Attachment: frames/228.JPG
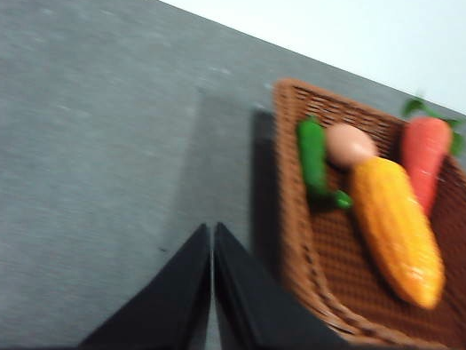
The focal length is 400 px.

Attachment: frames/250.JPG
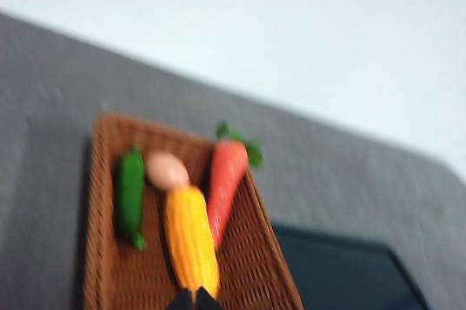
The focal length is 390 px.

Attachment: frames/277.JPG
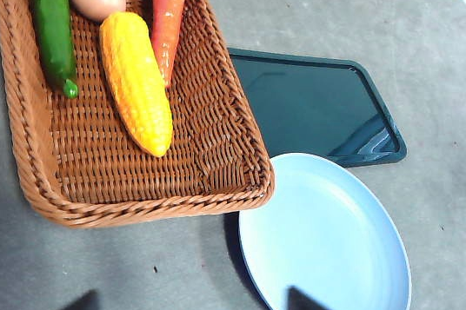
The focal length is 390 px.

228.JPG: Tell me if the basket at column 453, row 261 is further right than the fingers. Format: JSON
{"estimate": true}
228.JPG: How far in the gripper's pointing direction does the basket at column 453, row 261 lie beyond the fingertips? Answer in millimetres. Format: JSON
{"estimate_mm": 165}
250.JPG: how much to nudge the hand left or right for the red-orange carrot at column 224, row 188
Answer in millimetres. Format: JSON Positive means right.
{"right_mm": 33}
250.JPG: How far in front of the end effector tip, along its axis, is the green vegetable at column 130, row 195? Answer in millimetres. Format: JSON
{"estimate_mm": 277}
